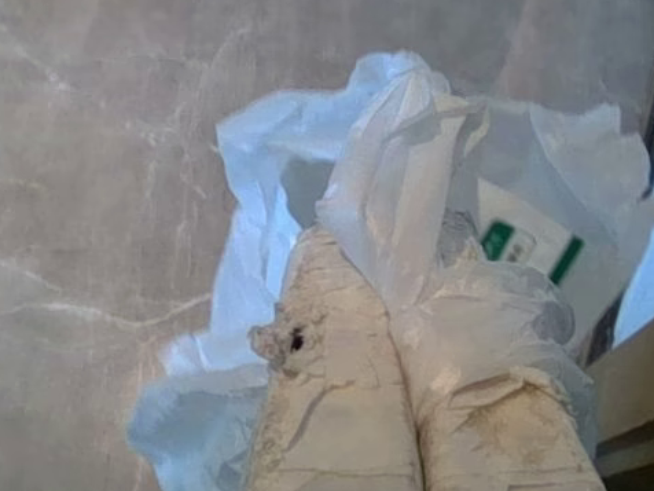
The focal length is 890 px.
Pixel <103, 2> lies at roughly 870 mm from the camera.
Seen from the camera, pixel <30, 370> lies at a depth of 752 mm.
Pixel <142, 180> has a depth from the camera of 808 mm.
